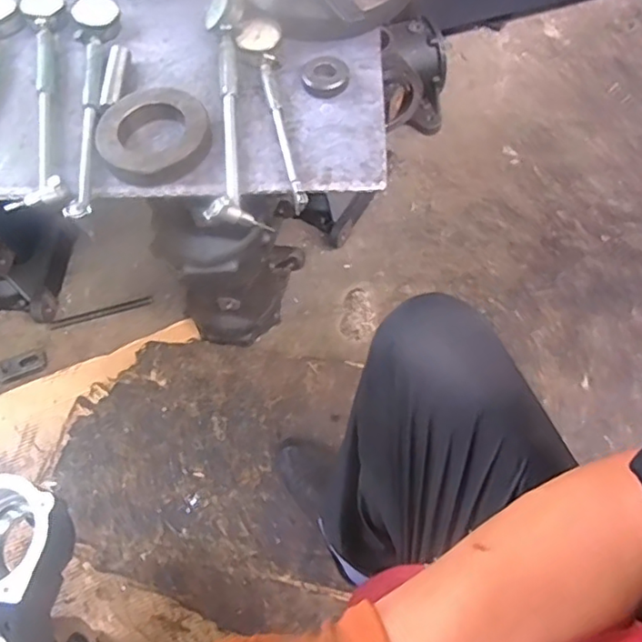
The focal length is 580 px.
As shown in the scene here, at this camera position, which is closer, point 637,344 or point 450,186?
point 637,344

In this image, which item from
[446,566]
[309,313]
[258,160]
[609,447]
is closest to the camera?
[446,566]

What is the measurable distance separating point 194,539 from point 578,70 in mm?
1262

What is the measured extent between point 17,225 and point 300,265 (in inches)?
20.26

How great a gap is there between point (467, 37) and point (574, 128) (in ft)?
1.209

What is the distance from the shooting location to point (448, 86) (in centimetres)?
130.4

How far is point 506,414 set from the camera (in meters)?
0.486

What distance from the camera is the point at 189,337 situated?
1027 mm

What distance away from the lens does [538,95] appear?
1.284 meters

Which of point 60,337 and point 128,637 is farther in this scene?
point 60,337

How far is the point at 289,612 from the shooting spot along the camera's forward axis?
2.722 ft

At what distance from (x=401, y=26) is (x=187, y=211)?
71.6 cm

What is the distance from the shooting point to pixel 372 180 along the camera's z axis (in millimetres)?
589

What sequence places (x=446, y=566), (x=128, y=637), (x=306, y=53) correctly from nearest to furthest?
(x=446, y=566), (x=306, y=53), (x=128, y=637)

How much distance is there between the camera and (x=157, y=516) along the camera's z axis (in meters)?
0.894

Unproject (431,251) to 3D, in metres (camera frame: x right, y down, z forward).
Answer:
(0.209, -0.132, 1.101)

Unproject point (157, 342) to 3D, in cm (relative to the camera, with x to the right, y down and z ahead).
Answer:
(-29.2, 3.8, 103.0)

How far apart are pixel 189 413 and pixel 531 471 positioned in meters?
0.629

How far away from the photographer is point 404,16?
122.0 centimetres

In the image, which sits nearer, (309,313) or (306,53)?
(306,53)

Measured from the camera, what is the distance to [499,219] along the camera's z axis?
1.144 m

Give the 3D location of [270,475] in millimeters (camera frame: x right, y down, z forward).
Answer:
(-80, 244, 919)

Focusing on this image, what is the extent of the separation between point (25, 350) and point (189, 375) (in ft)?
1.022
